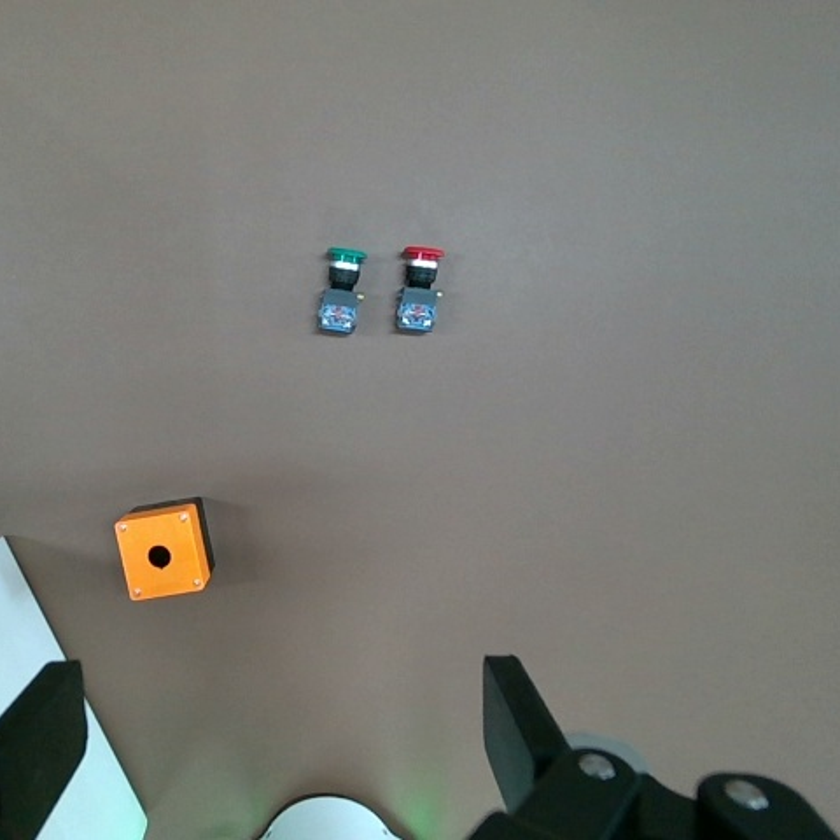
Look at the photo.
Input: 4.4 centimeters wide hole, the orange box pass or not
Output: No.
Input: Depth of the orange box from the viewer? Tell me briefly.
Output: Close to 63.5 centimeters.
